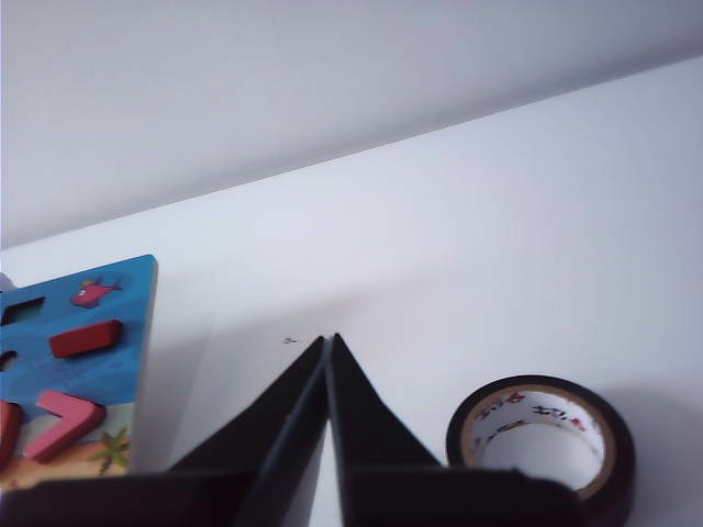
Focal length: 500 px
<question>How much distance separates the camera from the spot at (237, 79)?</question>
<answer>21.6 inches.</answer>
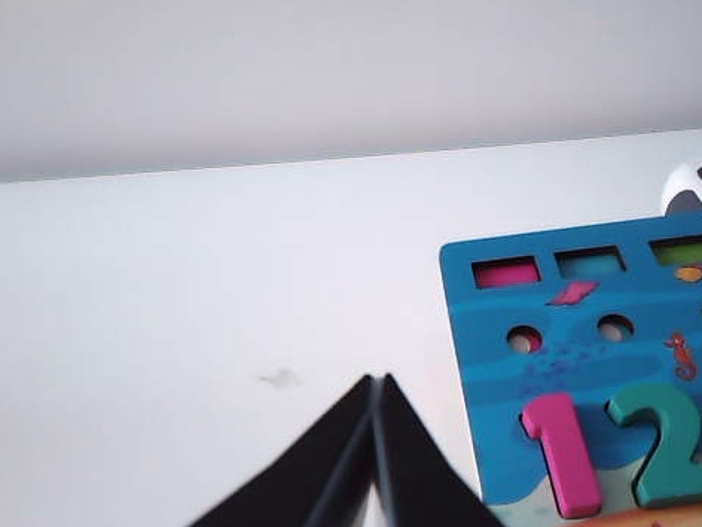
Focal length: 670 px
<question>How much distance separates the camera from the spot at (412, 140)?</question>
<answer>21.1 inches.</answer>
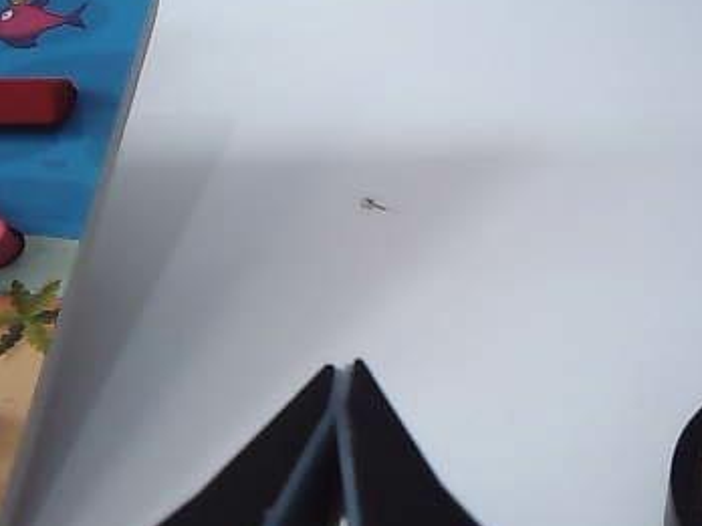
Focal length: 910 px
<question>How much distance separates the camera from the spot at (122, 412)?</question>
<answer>9.3 inches.</answer>
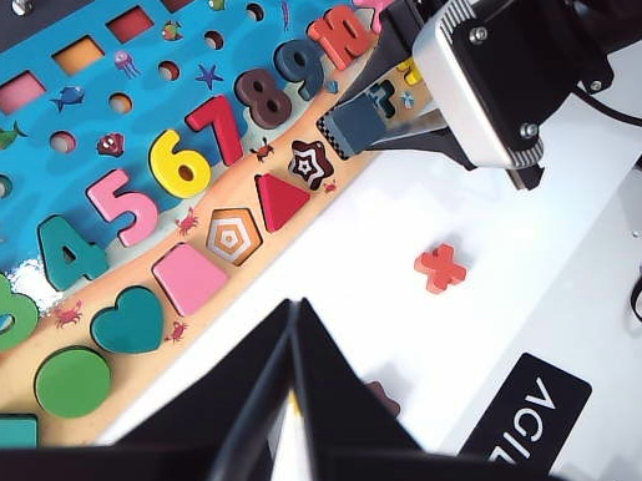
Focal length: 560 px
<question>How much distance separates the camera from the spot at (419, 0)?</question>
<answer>11.8 inches.</answer>
